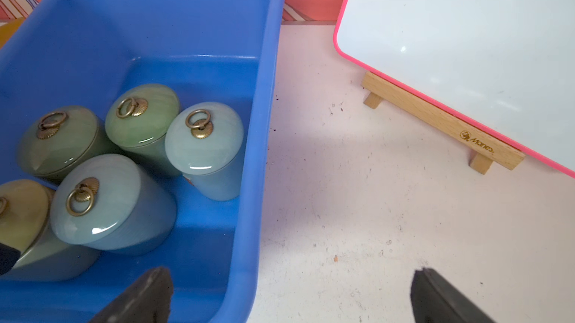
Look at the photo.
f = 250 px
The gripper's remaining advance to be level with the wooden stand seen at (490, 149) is 7 inches.
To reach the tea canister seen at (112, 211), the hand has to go left.
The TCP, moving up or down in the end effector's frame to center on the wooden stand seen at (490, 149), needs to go 2 inches down.
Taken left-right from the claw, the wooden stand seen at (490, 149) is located 9 inches right.
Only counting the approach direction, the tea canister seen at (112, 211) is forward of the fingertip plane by 4 inches.
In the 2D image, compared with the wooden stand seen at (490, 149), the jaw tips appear lower.
